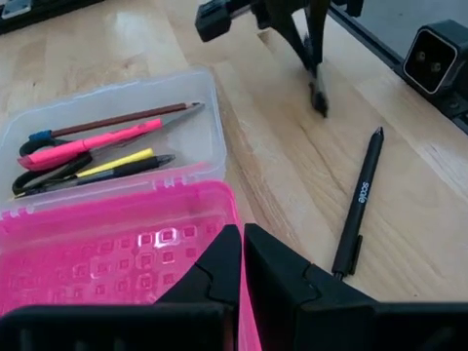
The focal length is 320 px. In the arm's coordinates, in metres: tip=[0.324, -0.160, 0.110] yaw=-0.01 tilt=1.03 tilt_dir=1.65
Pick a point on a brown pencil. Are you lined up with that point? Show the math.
Brown pencil: at (124, 119)
Where the gripper would land, going straight down: (252, 324)
Offset right in the image: about -0.119 m
Offset up in the image: about 0.208 m
Image right, in the arm's axes = (cos(yaw), sin(yaw)) = (cos(-0.01), sin(-0.01)) = (1.000, -0.010)
Image up, in the arm's axes = (-sin(yaw), cos(yaw)) = (0.010, 1.000)
Move = offset right * image right + offset up * image up = -0.119 * (1.000, -0.010) + 0.208 * (0.010, 1.000) = (-0.117, 0.209) m
Target = tip + move = (0.324, -0.160) + (-0.117, 0.209) = (0.207, 0.049) m
Length of the move = sqrt((-0.117)^2 + 0.209^2) = 0.240 m
Lined up (within 0.02 m)? 0.240 >= 0.02, so no
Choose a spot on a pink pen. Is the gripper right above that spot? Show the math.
Pink pen: at (95, 143)
Where the gripper would land, going straight down: (252, 324)
Offset right in the image: about -0.138 m
Offset up in the image: about 0.166 m
Image right, in the arm's axes = (cos(yaw), sin(yaw)) = (cos(-0.01), sin(-0.01)) = (1.000, -0.010)
Image up, in the arm's axes = (-sin(yaw), cos(yaw)) = (0.010, 1.000)
Move = offset right * image right + offset up * image up = -0.138 * (1.000, -0.010) + 0.166 * (0.010, 1.000) = (-0.136, 0.167) m
Target = tip + move = (0.324, -0.160) + (-0.136, 0.167) = (0.188, 0.007) m
Length of the move = sqrt((-0.136)^2 + 0.167^2) = 0.215 m
Lined up (within 0.02 m)? 0.215 >= 0.02, so no
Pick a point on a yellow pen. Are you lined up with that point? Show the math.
Yellow pen: at (127, 160)
Where the gripper would land, going straight down: (252, 324)
Offset right in the image: about -0.103 m
Offset up in the image: about 0.145 m
Image right, in the arm's axes = (cos(yaw), sin(yaw)) = (cos(-0.01), sin(-0.01)) = (1.000, -0.010)
Image up, in the arm's axes = (-sin(yaw), cos(yaw)) = (0.010, 1.000)
Move = offset right * image right + offset up * image up = -0.103 * (1.000, -0.010) + 0.145 * (0.010, 1.000) = (-0.102, 0.146) m
Target = tip + move = (0.324, -0.160) + (-0.102, 0.146) = (0.222, -0.014) m
Length of the move = sqrt((-0.102)^2 + 0.146^2) = 0.178 m
Lined up (within 0.02 m)? 0.178 >= 0.02, so no
